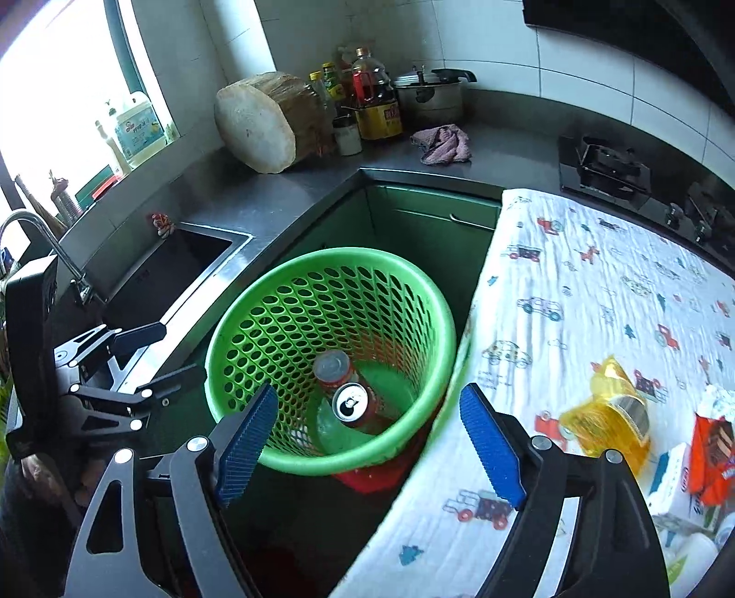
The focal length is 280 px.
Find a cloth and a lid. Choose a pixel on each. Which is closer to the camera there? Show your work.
Cloth: at (445, 144), depth ≈ 53.8 cm
Lid: at (350, 399), depth ≈ 35.6 cm
Compare the depths: 35.6 < 53.8
Closer: lid
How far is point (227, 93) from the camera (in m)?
0.502
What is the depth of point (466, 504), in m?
0.165
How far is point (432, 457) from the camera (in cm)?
19.6
